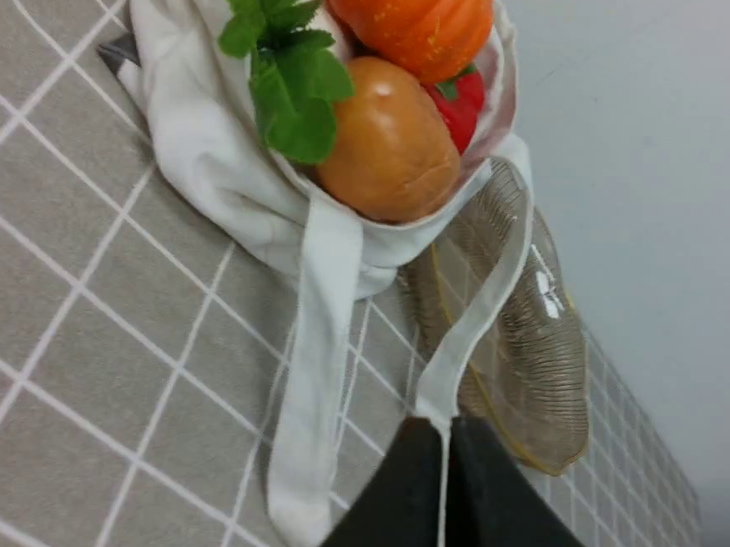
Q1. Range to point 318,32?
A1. Around 11.4 inches.

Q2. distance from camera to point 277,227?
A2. Around 12.8 inches.

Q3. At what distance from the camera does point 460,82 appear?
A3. Around 15.5 inches.

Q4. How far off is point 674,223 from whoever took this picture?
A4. Around 26.3 inches.

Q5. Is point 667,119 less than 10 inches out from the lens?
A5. No.

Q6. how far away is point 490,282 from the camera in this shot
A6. Around 15.1 inches.

